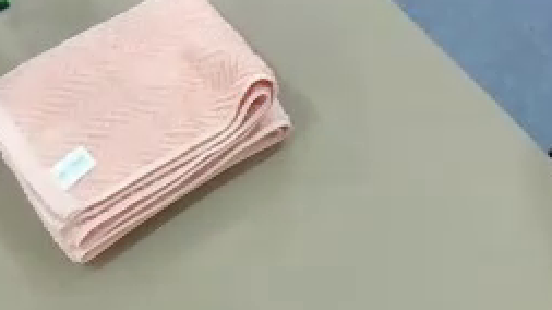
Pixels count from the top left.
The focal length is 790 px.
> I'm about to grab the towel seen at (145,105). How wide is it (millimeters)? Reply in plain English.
The width across the towel seen at (145,105) works out to 240 millimeters.
